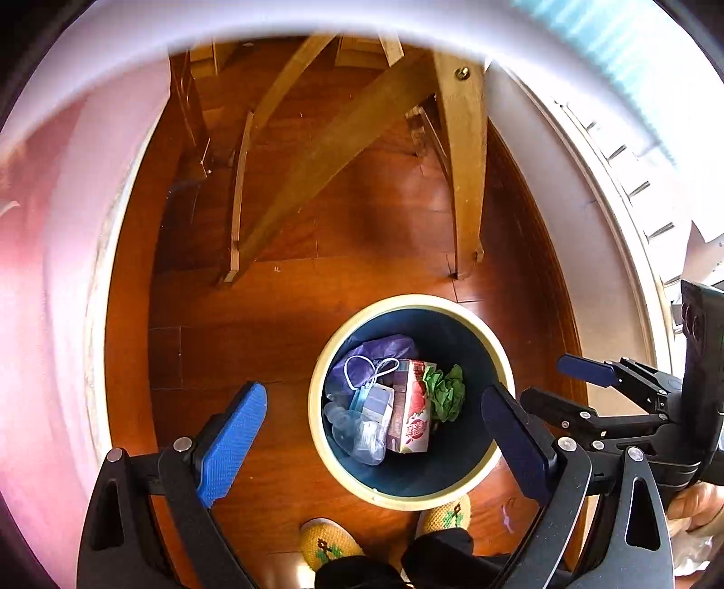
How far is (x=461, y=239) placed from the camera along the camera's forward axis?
17.05 inches

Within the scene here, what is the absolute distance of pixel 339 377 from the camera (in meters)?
0.394

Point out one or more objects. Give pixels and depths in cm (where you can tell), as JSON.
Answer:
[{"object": "red juice carton", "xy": [416, 415], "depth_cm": 38.2}, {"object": "purple bag", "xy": [375, 354], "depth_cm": 40.6}, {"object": "clear plastic bottle", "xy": [357, 432]}, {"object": "crumpled green paper", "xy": [446, 389], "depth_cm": 37.3}]

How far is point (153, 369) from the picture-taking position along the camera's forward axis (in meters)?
0.401

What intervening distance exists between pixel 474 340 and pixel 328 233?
37.3 cm

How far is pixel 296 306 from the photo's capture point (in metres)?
0.510

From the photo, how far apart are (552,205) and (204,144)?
2.986ft

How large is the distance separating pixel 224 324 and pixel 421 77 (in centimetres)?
48.9

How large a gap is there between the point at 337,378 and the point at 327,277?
223 mm

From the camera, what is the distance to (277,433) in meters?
0.463

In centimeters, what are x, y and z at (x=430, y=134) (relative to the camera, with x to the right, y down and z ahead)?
(13.3, -41.5, 54.9)

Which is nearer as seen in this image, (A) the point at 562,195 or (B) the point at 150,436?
(B) the point at 150,436

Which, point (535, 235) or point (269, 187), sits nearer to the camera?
point (269, 187)

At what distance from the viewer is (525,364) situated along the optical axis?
1.989 feet

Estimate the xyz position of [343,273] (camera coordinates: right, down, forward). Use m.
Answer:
(-0.061, -0.075, 0.549)

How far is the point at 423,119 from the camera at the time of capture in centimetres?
54.7

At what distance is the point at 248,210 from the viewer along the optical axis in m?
0.517

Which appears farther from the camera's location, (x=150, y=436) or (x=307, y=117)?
(x=307, y=117)
